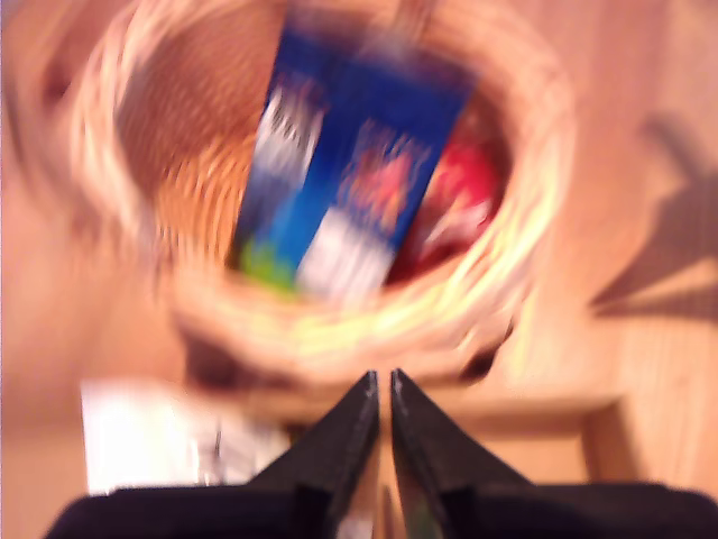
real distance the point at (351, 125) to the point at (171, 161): 11cm
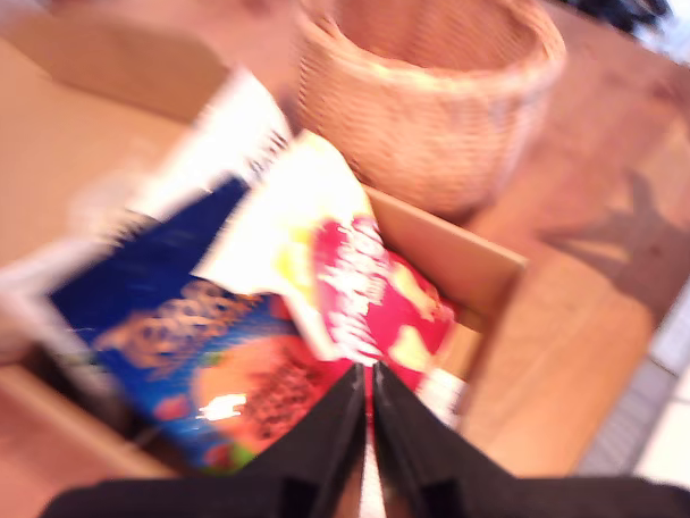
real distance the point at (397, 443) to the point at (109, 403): 21cm
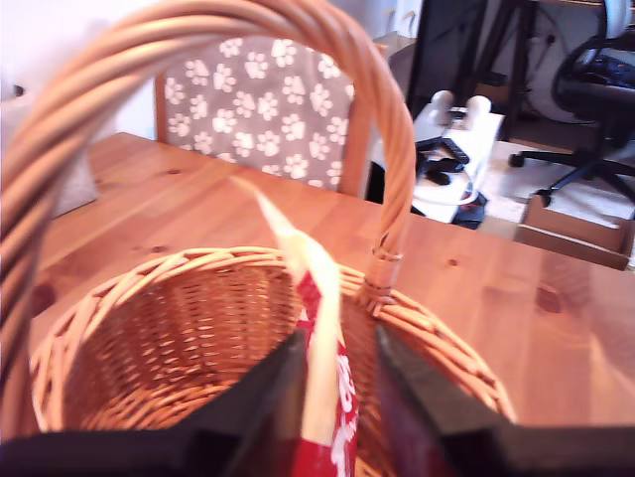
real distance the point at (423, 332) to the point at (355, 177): 36cm
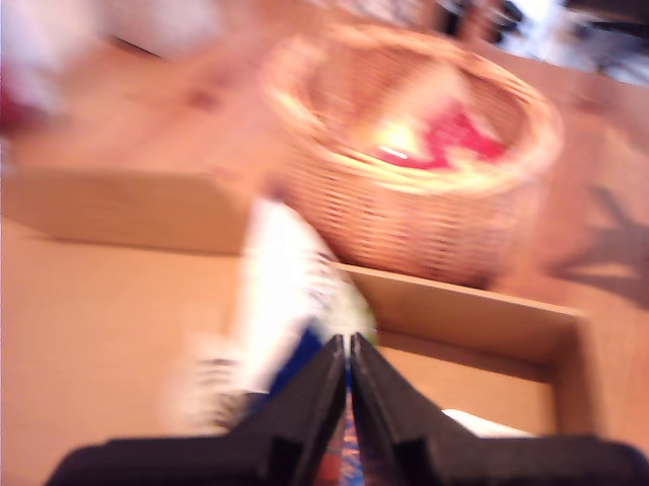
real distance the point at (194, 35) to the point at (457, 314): 53cm
